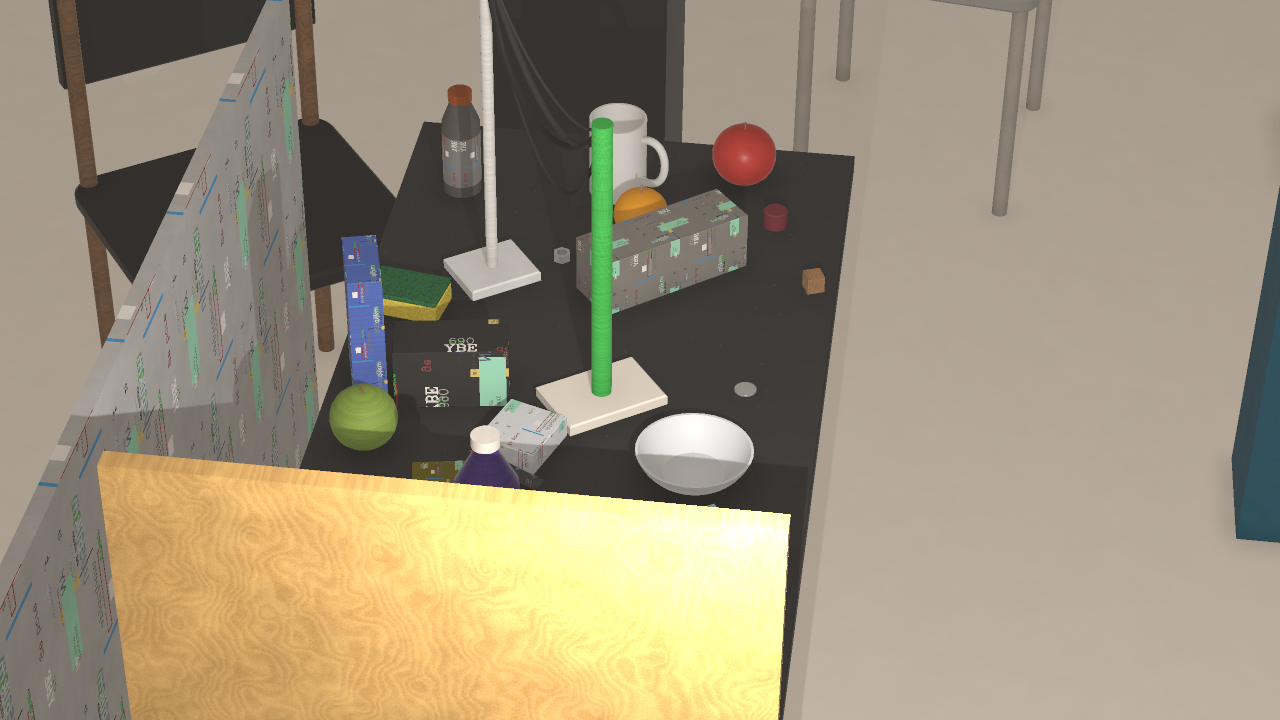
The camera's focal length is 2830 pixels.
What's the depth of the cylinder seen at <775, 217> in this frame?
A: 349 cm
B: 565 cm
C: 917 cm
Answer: A
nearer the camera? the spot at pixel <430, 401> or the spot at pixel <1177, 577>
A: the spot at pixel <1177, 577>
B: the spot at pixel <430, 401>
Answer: B
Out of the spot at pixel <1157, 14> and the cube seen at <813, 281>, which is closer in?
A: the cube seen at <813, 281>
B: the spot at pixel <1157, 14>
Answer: A
